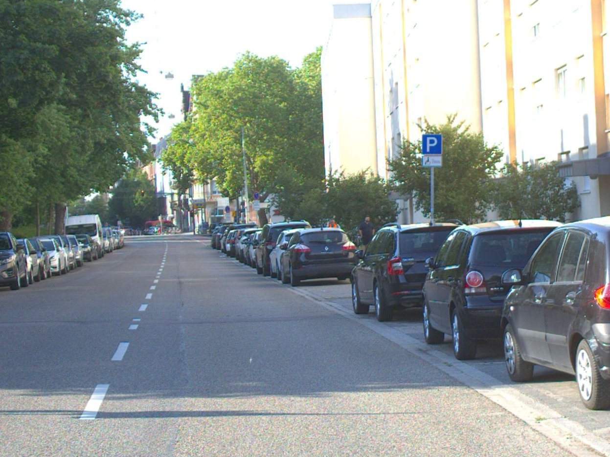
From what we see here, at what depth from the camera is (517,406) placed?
1450cm

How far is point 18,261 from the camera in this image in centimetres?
4554

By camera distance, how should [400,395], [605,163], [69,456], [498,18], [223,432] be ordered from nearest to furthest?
[69,456] → [223,432] → [400,395] → [605,163] → [498,18]

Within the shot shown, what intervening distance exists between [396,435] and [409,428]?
50 centimetres

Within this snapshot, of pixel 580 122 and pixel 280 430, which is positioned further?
pixel 580 122

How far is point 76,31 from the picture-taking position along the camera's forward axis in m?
45.6

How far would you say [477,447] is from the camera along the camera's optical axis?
11935 millimetres

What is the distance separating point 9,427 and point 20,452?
148cm

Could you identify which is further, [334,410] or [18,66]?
[18,66]

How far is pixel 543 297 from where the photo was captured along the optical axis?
14.7 m

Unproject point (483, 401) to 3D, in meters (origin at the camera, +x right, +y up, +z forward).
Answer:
(1.59, -1.53, 14.94)

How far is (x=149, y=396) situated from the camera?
1602 centimetres

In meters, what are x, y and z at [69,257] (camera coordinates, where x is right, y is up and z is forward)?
(-8.73, -1.08, 62.22)

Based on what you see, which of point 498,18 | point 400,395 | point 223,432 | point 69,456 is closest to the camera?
point 69,456

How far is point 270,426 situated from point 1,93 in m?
30.9

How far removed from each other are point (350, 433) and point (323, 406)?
1838 millimetres

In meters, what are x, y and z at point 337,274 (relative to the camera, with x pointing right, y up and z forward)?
(0.83, -1.17, 42.55)

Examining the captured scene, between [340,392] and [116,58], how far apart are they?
99.5 ft

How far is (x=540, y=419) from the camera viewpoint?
13593mm

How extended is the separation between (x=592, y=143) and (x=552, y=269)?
37.4m

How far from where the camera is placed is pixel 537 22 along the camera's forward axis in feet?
207

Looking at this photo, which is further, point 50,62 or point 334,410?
point 50,62

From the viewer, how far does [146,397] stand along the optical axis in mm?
15923
